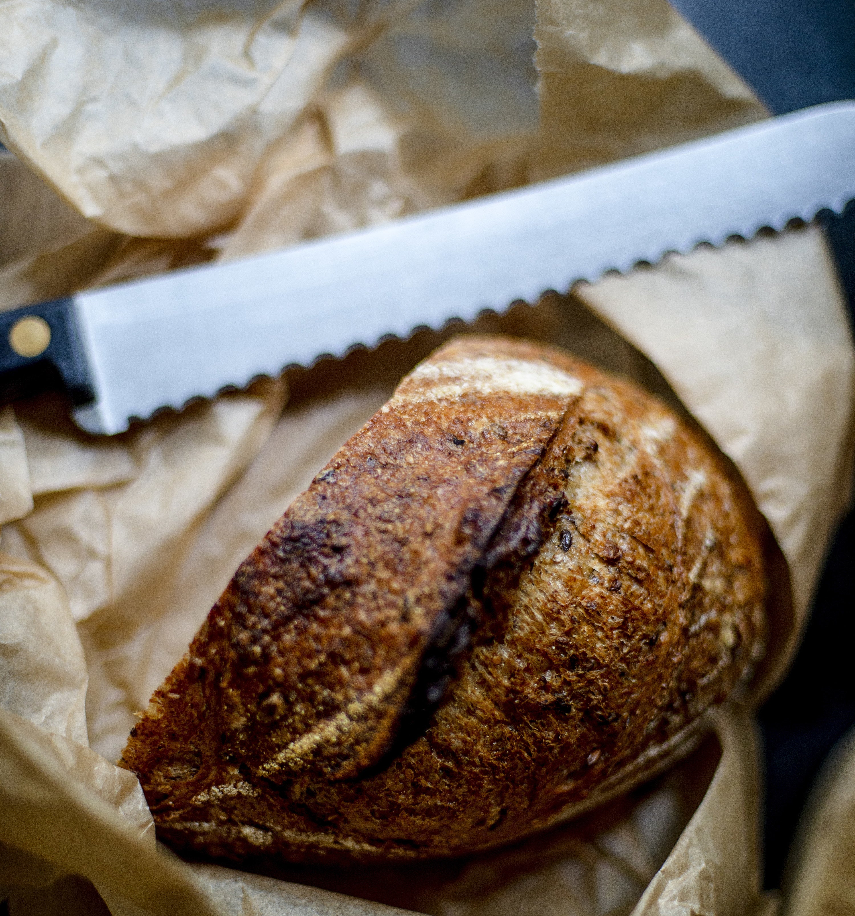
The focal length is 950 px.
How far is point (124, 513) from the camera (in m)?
0.304
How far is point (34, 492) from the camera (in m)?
0.292
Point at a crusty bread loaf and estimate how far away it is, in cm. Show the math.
Position in the image: (462, 625)
Opposite edges: (155, 817), (718, 455)
Apparent size = sqrt((718 - 155)^2 + (817 - 455)^2) = 669 px
Physical size: about 16.5 cm
Depth = focal length * physical size / apparent size = 950 * 16.5 / 669 = 23.4 cm
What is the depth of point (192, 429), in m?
0.314
